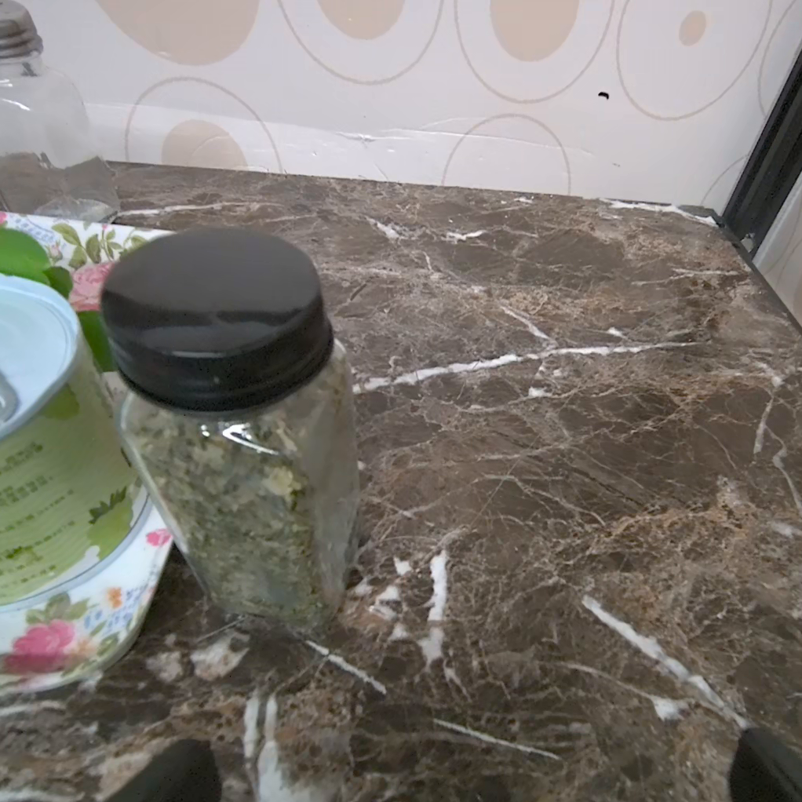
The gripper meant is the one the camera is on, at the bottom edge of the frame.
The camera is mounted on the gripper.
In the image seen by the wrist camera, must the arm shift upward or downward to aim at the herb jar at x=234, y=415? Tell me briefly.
Up, toward the herb jar at x=234, y=415.
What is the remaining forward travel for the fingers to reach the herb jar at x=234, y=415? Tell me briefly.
3.4cm ahead.
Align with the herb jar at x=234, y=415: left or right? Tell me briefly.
Left, judging by the image.
